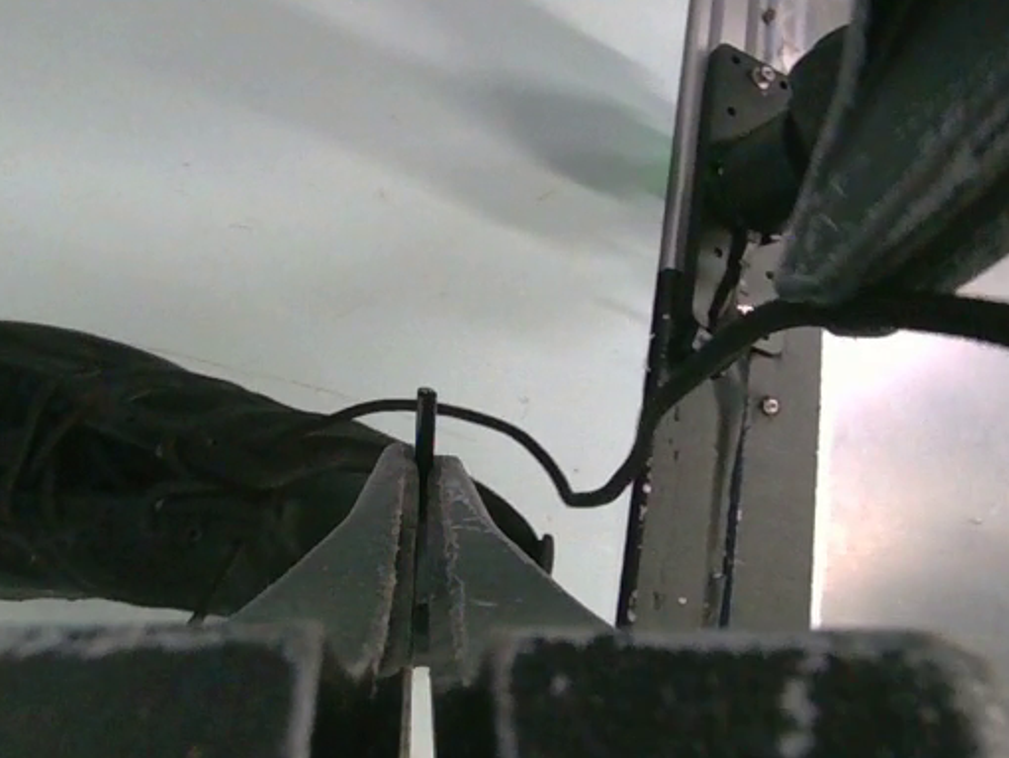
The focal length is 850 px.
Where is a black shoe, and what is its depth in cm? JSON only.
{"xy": [2, 456], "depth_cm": 27.0}
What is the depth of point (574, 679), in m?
0.033
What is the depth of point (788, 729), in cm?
3.2
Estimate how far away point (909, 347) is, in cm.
56.4
